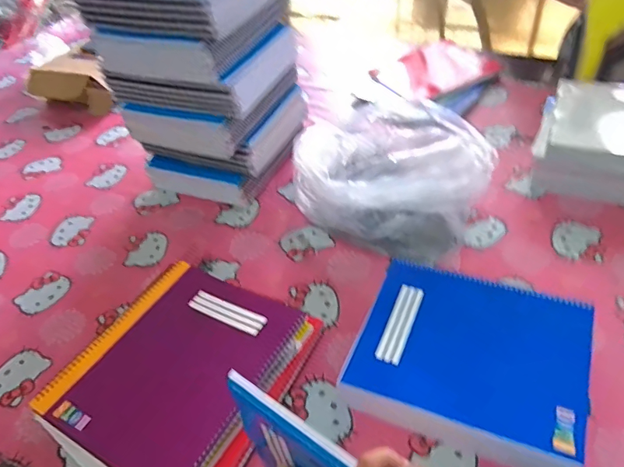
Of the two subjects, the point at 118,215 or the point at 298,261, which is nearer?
the point at 298,261

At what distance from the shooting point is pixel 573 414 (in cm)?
44.3

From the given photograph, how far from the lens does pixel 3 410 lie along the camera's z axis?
591 mm

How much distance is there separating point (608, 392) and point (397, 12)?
72.48 inches

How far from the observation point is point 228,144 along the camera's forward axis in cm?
73.4

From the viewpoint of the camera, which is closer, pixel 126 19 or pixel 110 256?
pixel 126 19

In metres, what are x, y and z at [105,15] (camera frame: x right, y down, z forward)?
(-0.299, -0.316, 0.694)

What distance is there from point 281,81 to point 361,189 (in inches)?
11.18

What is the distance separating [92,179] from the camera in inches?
38.05

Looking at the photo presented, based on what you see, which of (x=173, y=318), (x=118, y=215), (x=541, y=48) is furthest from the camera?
(x=541, y=48)

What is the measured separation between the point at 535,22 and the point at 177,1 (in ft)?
4.76

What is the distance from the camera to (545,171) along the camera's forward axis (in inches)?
29.36

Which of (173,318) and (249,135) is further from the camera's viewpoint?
(249,135)

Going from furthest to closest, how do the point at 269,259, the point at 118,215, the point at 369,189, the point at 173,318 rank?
the point at 118,215
the point at 269,259
the point at 369,189
the point at 173,318

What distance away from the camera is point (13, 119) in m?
1.19

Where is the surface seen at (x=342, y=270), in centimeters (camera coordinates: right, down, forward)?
(4.7, 5.8, 68.4)

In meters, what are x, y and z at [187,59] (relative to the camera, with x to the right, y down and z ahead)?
(-0.182, -0.255, 0.696)

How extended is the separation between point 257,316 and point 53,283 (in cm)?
39.0

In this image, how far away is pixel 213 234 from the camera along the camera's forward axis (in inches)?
31.41

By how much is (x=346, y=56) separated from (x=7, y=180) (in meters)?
1.49

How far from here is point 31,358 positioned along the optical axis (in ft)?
2.13

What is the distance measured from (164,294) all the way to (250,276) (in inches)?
5.37

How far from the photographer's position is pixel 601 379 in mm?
517
